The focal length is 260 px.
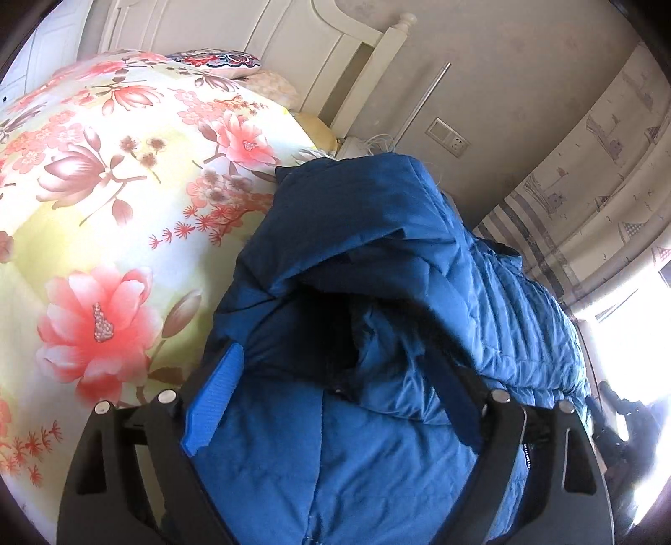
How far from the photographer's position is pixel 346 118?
32.30 inches

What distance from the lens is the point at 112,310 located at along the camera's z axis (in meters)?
0.082

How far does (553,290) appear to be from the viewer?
0.548m

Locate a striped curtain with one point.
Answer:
(587, 189)

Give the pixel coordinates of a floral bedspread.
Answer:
[105,201]

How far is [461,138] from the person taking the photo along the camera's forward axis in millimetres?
811

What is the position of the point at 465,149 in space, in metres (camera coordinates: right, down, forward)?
(0.514, -0.502, 0.839)

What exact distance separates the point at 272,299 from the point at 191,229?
0.066m

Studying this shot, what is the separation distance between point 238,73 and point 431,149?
0.742 metres

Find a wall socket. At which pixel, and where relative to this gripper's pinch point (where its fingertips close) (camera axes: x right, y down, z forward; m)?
(447, 136), offset (0.431, -0.571, 0.691)

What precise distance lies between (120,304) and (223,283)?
0.054 meters

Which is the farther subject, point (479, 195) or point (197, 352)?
point (479, 195)

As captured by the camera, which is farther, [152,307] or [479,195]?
[479,195]

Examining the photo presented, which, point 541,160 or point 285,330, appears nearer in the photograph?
point 285,330

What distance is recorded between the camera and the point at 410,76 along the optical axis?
0.681m

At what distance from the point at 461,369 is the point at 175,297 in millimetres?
123

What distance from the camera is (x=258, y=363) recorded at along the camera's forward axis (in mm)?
103

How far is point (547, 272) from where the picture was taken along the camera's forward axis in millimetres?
587

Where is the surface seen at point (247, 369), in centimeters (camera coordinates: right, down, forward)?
(-3.7, 4.0, 10.2)

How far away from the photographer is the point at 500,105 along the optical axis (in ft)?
2.170

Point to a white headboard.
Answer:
(302, 46)
